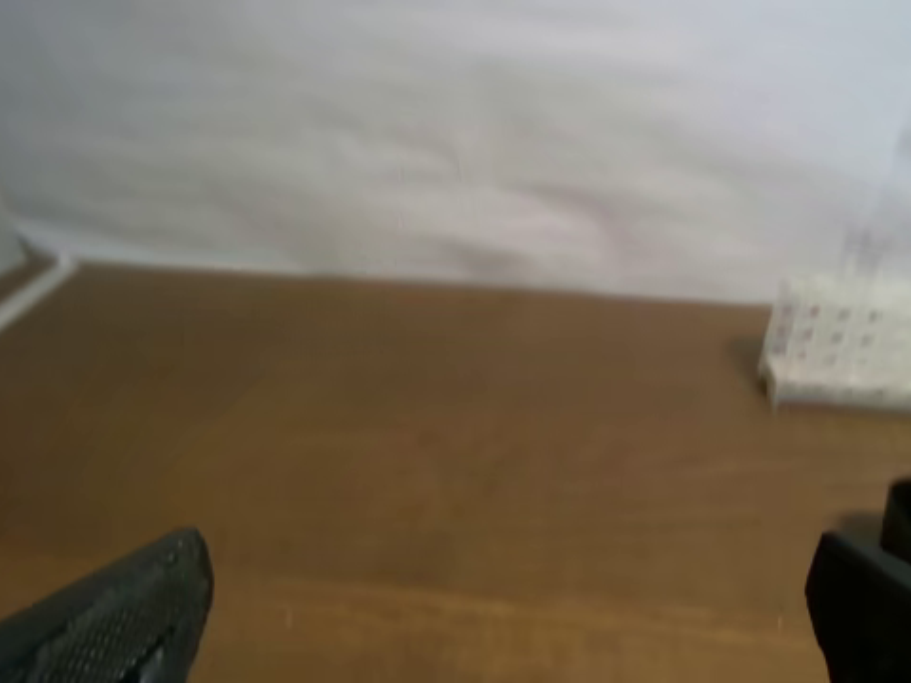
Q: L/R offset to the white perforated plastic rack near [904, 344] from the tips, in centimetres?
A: right 27.7 centimetres
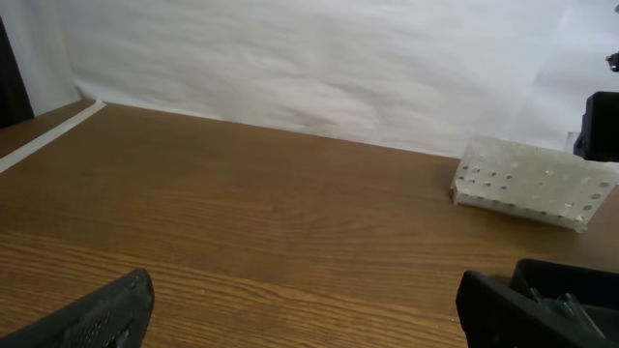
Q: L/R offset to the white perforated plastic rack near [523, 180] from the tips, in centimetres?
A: right 29.4 centimetres
